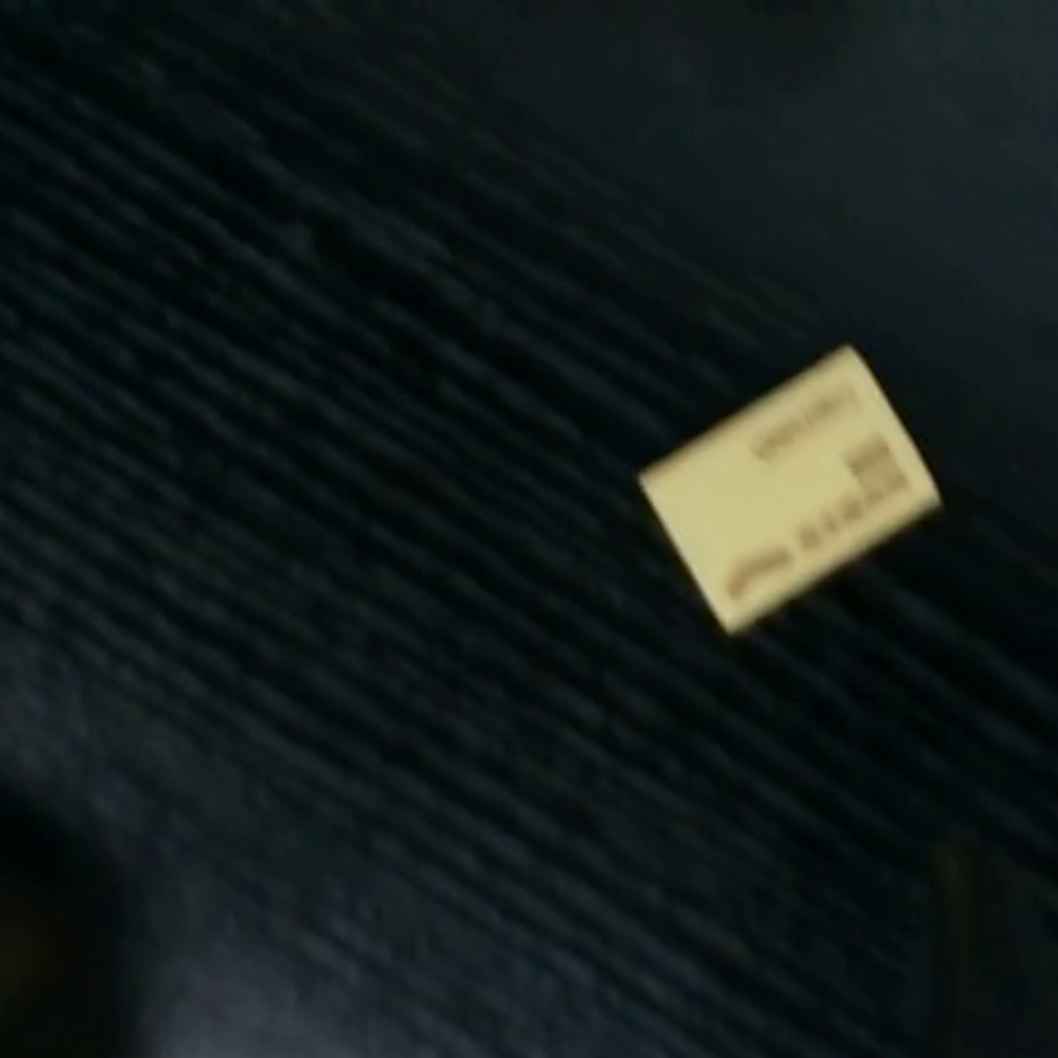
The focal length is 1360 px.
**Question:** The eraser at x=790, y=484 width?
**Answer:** 3.5 cm

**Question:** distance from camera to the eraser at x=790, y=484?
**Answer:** 18.4 cm

